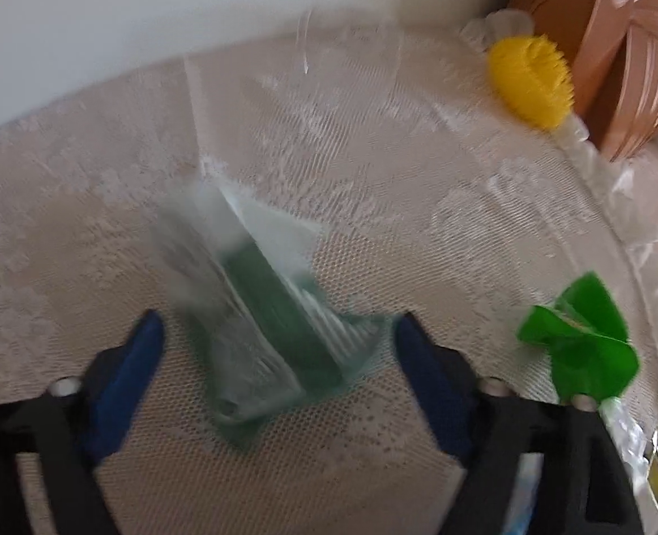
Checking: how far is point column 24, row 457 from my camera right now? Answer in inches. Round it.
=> 4
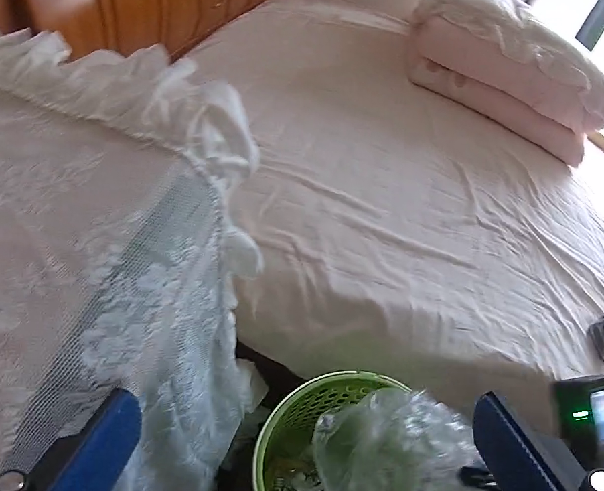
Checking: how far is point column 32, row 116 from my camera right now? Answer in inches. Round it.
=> 11
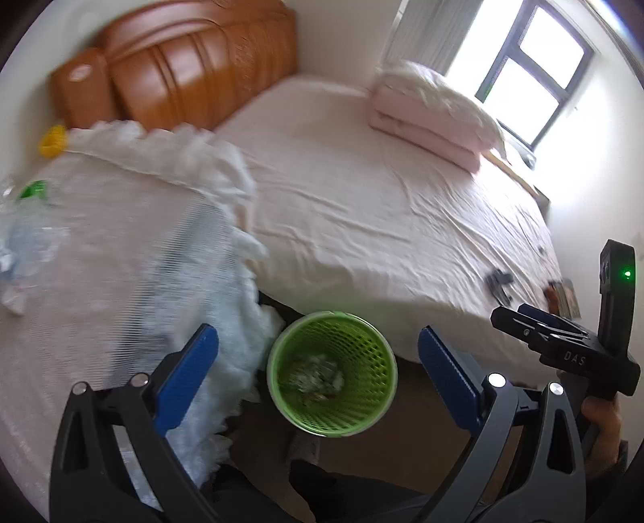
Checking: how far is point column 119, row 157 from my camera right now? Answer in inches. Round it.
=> 11
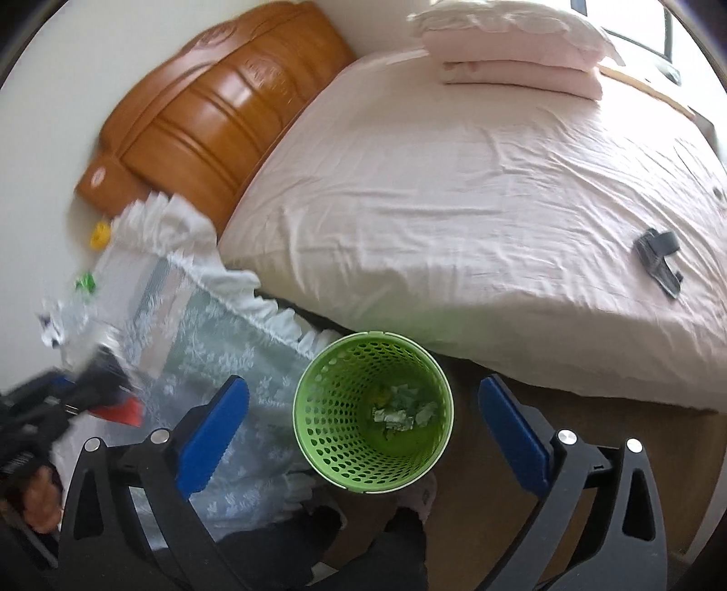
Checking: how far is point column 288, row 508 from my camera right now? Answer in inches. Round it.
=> 23
